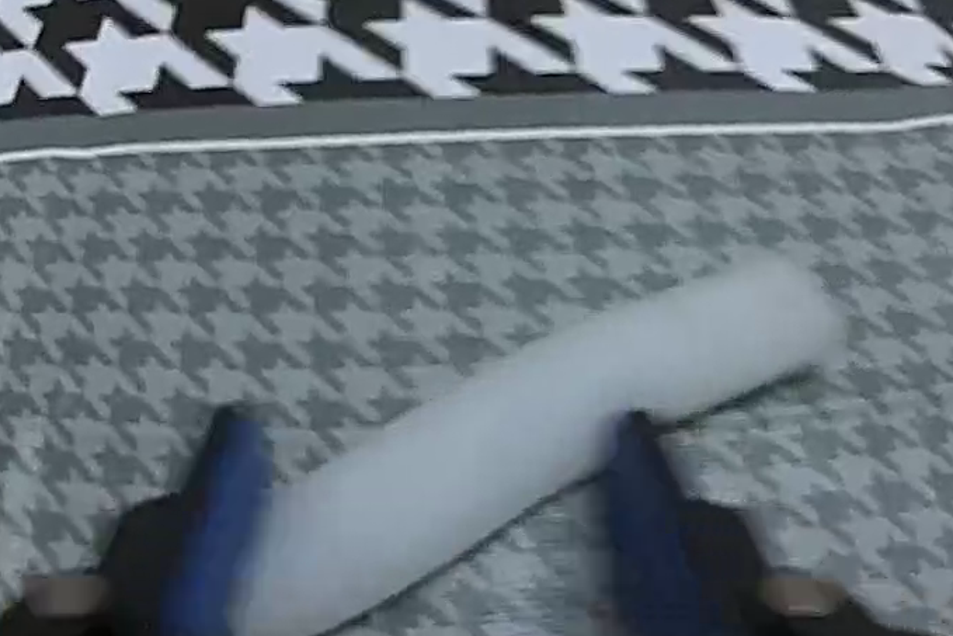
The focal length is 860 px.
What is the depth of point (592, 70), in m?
0.175
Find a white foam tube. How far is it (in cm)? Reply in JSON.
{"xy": [347, 537], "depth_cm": 11.3}
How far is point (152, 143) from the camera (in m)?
0.168
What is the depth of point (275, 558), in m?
0.112
